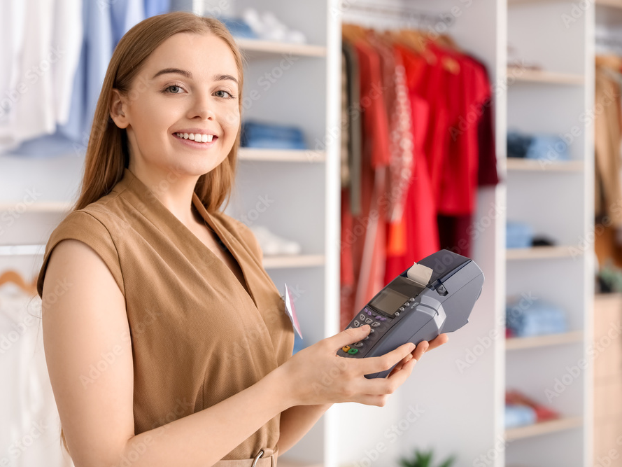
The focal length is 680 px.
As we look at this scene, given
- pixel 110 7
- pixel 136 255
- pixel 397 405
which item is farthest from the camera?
pixel 397 405

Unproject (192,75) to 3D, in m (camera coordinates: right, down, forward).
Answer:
(-0.18, -0.23, 1.00)

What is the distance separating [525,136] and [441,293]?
231cm

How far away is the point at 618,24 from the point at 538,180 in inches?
47.0

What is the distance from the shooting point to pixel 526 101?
333cm

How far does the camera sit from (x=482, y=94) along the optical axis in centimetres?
279

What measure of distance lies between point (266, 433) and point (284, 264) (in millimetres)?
1258

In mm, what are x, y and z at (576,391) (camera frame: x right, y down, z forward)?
(1227, 732, 3166)

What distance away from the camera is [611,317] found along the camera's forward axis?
3293 mm

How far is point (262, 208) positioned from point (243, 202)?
0.07 m

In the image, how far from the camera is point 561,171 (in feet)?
10.5

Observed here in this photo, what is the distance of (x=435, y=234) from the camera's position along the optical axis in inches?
109

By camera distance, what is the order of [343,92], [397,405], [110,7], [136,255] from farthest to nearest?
1. [397,405]
2. [343,92]
3. [110,7]
4. [136,255]

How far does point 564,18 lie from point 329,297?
182 cm

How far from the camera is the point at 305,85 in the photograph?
2.45m

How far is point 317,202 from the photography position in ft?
7.93

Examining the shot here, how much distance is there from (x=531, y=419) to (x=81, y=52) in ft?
7.98

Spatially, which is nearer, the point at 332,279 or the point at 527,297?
the point at 332,279

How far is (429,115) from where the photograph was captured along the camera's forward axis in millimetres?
2792

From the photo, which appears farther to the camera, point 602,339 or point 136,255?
point 602,339

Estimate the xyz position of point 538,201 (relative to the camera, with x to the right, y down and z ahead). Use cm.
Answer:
(111, -16, 332)

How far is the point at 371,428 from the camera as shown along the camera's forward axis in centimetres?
319

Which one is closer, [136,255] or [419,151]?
[136,255]
